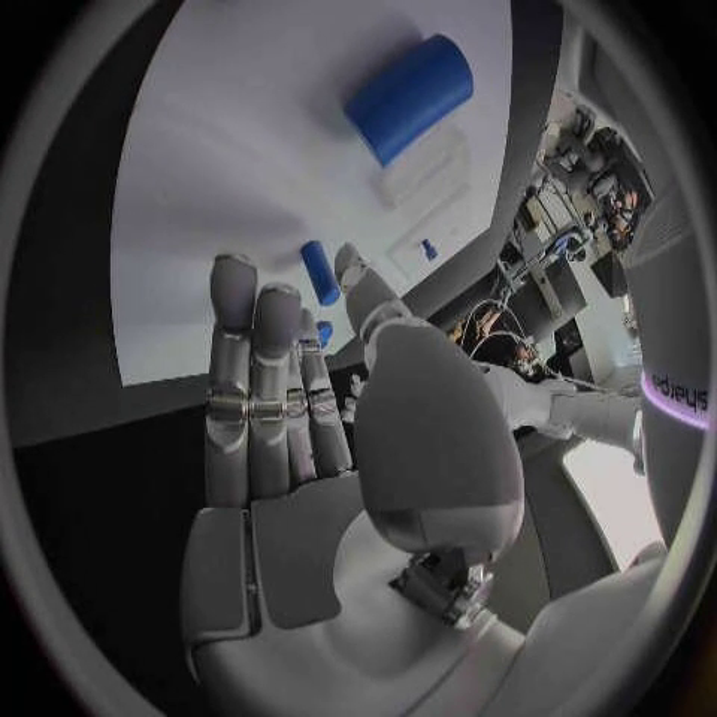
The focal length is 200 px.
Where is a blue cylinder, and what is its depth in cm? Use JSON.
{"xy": [321, 277], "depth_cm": 12.8}
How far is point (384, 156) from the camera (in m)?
0.077
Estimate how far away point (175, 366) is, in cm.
17.1
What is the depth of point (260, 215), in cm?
10.5
